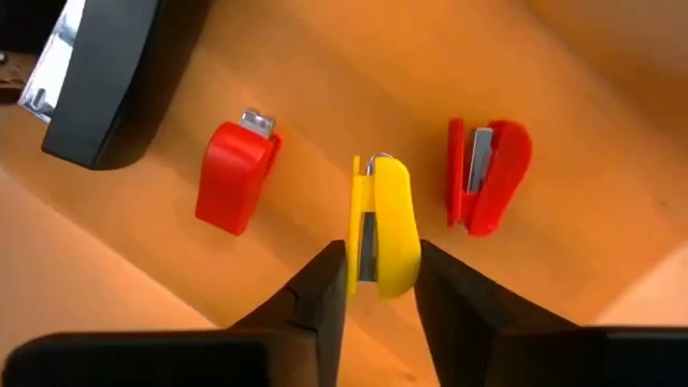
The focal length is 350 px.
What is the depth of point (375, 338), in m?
0.146
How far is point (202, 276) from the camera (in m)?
0.144
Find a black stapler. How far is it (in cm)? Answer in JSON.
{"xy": [97, 75], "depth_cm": 10.1}
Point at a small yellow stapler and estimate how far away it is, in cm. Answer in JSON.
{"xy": [384, 220], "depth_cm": 9.5}
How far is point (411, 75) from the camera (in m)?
0.122
